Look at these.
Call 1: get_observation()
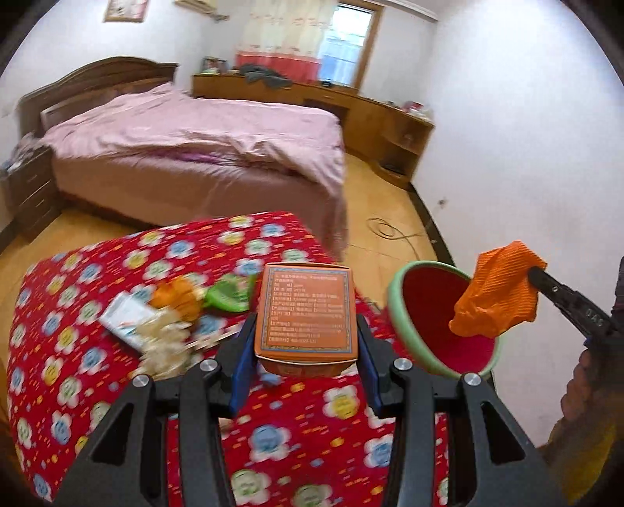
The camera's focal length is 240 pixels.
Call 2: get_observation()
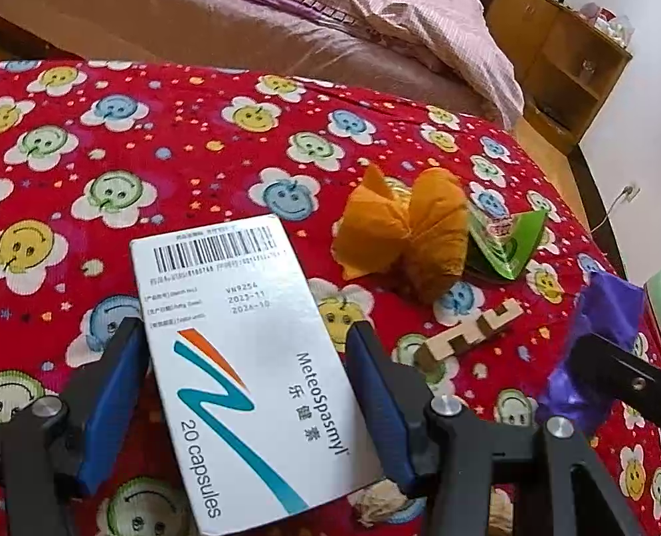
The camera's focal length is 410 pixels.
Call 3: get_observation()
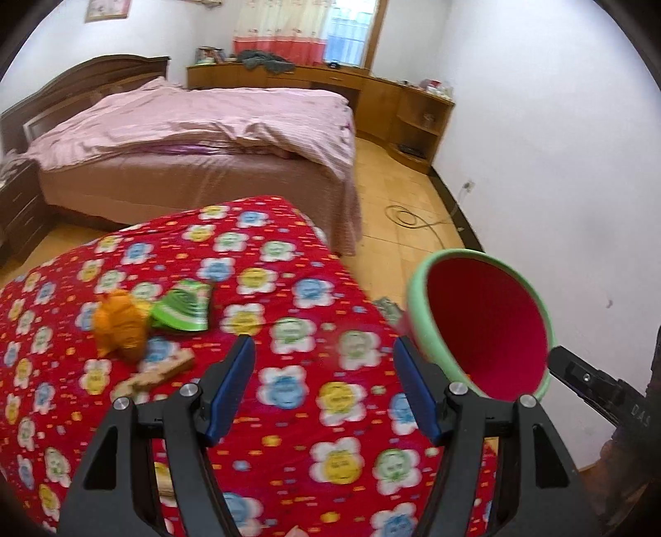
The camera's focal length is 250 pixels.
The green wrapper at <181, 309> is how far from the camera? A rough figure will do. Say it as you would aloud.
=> two hundred two millimetres
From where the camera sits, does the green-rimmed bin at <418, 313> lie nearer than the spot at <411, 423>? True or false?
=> false
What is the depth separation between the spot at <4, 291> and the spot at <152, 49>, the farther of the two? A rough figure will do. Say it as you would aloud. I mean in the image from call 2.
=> seven hundred eighteen millimetres
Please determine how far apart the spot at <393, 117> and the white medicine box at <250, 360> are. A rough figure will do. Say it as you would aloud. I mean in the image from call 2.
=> two hundred sixty-five millimetres
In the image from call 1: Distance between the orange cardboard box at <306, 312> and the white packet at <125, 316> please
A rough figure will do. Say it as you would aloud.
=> two hundred thirty-six millimetres
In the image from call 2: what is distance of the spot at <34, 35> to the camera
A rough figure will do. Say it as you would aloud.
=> nine hundred three millimetres
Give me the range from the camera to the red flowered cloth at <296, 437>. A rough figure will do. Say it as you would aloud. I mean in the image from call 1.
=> one hundred eighty-two millimetres
